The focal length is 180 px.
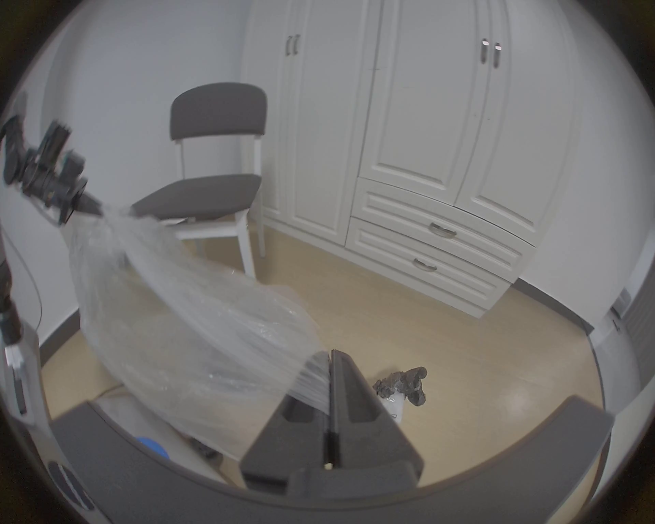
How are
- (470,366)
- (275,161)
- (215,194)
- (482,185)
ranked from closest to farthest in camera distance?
(215,194) → (482,185) → (470,366) → (275,161)

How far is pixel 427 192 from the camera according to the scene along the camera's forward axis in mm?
584

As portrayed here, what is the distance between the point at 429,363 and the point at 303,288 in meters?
0.588

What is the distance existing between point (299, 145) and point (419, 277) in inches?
33.44

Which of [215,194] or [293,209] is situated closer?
[215,194]

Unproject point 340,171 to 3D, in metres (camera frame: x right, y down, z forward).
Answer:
(0.055, -0.401, 0.722)

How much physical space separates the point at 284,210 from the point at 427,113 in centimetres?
85.2

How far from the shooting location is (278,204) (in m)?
1.012

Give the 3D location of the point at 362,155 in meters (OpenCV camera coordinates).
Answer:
(0.141, -0.433, 0.639)

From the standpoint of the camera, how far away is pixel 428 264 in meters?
0.720

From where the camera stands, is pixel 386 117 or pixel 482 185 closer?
pixel 482 185

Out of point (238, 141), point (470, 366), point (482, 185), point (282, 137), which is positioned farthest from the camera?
point (238, 141)

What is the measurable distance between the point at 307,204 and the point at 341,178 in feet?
0.809

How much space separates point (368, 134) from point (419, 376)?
2.647 ft

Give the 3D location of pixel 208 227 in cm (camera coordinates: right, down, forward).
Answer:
(-29.9, -8.9, 38.9)

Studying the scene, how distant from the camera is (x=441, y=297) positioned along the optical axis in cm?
76.8

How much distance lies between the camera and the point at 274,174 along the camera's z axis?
908mm

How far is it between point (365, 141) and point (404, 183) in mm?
223

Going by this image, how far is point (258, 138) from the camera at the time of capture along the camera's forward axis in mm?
565

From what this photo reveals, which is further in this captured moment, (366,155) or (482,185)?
(366,155)

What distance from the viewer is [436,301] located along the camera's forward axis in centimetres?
78.2

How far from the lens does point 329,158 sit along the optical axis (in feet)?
2.337

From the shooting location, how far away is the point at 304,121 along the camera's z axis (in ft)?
2.187
